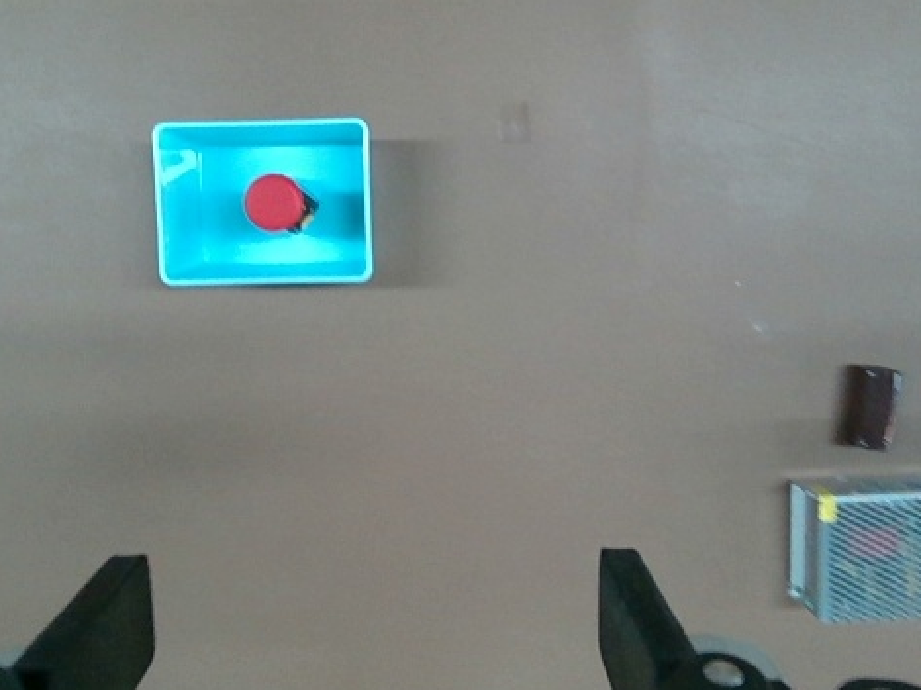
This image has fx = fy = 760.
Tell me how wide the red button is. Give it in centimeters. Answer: 4.4
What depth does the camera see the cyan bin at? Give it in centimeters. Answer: 53.0
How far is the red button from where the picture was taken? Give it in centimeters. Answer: 50.4
